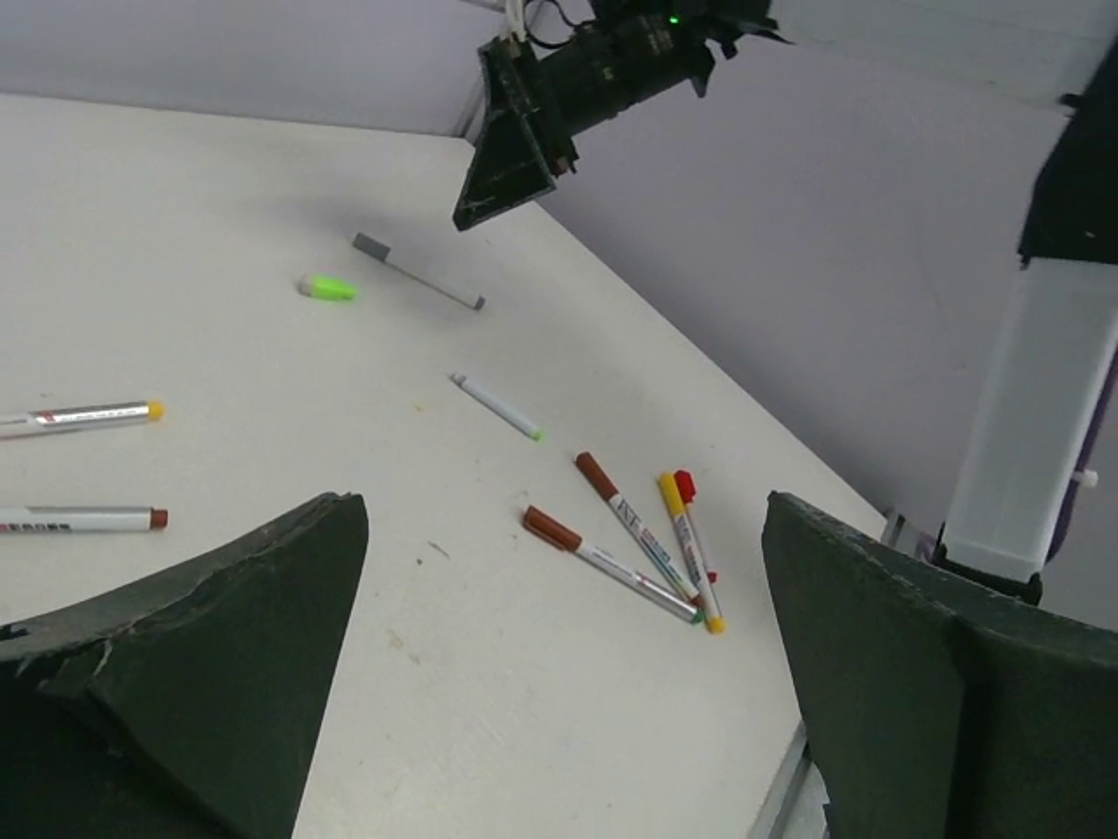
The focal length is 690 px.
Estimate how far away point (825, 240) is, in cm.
73.2
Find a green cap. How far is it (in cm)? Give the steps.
Position in the image: (320, 287)
Edge pixels: (299, 287), (355, 287)
Apparent size = 355 - 299 = 56 px
True size ≈ 4.1 cm
Depth = focal length * true size / apparent size = 690 * 4.1 / 56 = 50.5 cm
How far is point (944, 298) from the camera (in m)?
0.688
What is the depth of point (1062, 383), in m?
0.373
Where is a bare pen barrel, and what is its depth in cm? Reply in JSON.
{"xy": [60, 420], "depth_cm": 33.1}
